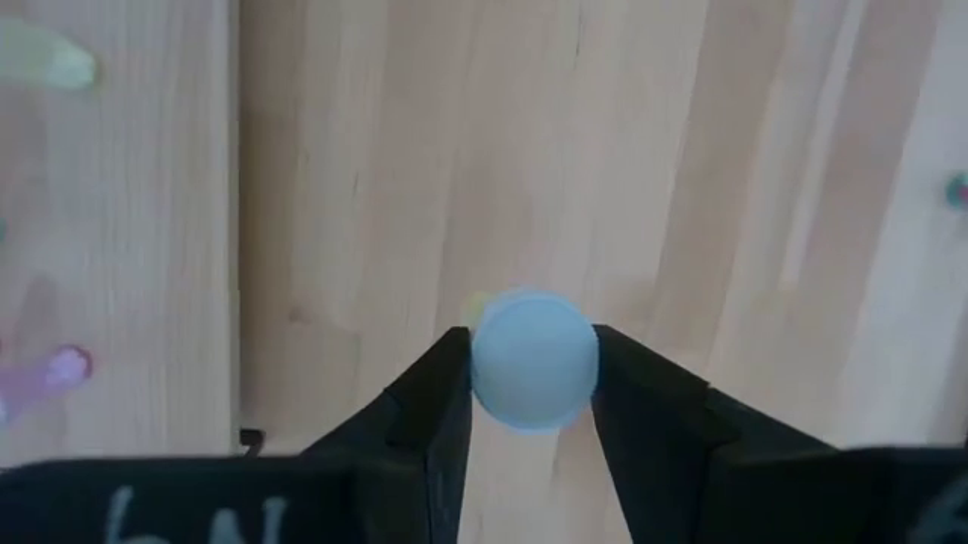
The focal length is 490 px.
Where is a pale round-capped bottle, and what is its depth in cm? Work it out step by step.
Pixel: (533, 360)
Edge pixels: (533, 290), (533, 431)
Span in the image = 431 - 290 = 141 px
Physical span: about 2.6 cm
Depth = focal length * physical span / span in the image = 490 * 2.6 / 141 = 9.0 cm
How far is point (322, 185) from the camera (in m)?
0.304
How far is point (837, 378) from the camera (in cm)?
33.2
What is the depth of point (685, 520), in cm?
6.4
